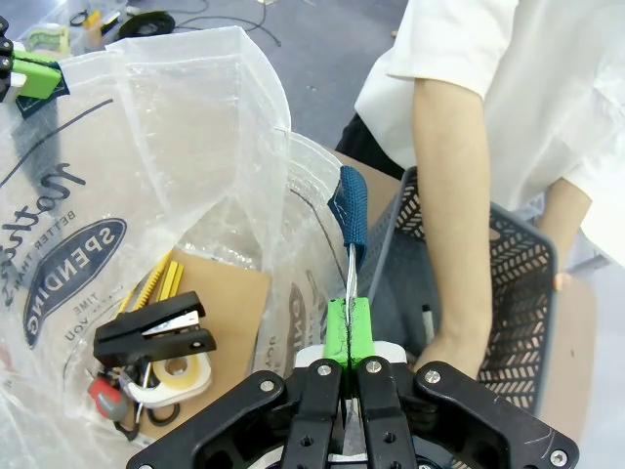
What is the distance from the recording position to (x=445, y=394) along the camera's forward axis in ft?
0.30

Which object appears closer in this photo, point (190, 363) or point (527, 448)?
point (527, 448)

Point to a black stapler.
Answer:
(155, 331)

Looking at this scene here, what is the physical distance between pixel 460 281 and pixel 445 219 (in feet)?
0.22

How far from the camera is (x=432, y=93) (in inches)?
13.65

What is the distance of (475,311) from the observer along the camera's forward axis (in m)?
0.35

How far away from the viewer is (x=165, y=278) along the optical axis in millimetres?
373

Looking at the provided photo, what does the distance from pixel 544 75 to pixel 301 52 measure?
1924 millimetres

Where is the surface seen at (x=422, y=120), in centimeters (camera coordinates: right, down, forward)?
(11.5, -13.2, 36.0)

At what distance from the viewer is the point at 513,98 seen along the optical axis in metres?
0.42

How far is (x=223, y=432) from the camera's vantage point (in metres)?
0.09

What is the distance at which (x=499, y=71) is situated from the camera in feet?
1.30

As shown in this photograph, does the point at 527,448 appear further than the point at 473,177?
No

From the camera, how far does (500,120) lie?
45.2 centimetres

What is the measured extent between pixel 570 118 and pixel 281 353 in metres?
0.51

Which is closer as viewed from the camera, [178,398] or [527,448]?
[527,448]

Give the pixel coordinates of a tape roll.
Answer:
[185, 375]

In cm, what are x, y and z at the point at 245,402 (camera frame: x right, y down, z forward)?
(-2.1, 4.7, 9.5)

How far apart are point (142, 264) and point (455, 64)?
0.41 metres
